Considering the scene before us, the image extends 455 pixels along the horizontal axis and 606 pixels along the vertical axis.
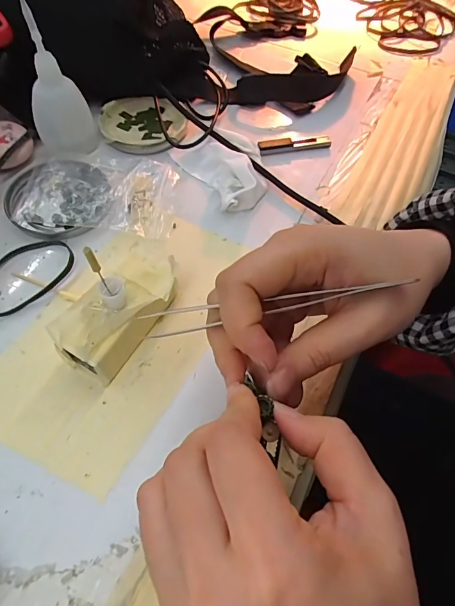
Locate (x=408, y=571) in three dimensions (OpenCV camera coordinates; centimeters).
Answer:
(6.0, 8.9, 12.9)

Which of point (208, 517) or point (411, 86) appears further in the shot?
point (411, 86)

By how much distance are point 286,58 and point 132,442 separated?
0.438 meters

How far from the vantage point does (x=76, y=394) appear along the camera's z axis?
0.778 feet

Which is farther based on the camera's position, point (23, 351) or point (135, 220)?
point (135, 220)

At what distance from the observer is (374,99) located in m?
0.410

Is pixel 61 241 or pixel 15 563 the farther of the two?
pixel 61 241

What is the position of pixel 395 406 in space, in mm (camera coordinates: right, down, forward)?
(178, 110, 414)

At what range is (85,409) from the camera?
0.233 metres

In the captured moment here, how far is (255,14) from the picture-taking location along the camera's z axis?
0.492 meters

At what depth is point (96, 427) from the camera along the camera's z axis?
0.748 feet

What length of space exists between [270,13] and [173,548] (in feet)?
1.835

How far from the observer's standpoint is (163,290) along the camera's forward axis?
238 mm

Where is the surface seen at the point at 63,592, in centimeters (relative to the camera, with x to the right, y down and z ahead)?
(-7.9, 14.0, 18.8)

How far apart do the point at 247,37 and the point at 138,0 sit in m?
0.157

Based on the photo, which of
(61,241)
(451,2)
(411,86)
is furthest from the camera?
(451,2)

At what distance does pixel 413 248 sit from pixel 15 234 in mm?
272

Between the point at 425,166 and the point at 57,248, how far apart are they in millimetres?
324

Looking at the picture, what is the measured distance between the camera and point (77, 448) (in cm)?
22.1

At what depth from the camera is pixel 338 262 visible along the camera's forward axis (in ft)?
0.575

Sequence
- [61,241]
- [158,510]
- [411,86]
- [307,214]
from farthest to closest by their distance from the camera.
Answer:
[411,86], [307,214], [61,241], [158,510]

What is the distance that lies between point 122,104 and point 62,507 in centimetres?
34.6

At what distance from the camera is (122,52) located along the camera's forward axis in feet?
1.148
